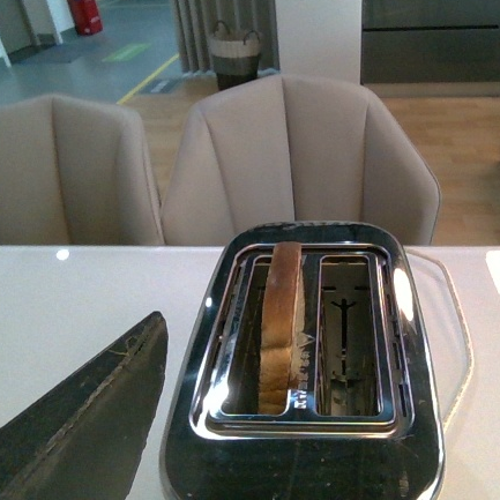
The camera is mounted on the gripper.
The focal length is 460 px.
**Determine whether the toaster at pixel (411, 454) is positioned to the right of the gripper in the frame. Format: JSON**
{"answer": true}

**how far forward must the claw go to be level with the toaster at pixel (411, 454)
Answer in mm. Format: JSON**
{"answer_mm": 65}

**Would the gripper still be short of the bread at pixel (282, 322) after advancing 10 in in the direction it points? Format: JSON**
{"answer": false}

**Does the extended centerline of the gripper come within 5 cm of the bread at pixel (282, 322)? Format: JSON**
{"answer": false}

